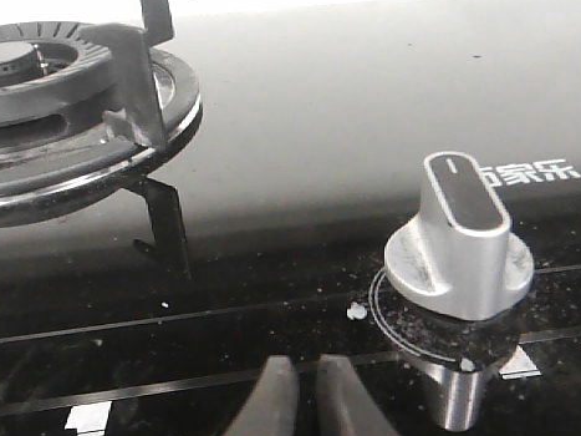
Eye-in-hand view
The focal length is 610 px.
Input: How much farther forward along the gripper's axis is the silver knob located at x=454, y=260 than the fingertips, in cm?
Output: 5 centimetres.
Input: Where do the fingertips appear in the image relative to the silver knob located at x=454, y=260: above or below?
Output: In the image, the fingertips are below the silver knob located at x=454, y=260.
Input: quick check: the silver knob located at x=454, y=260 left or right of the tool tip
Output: My answer: right.
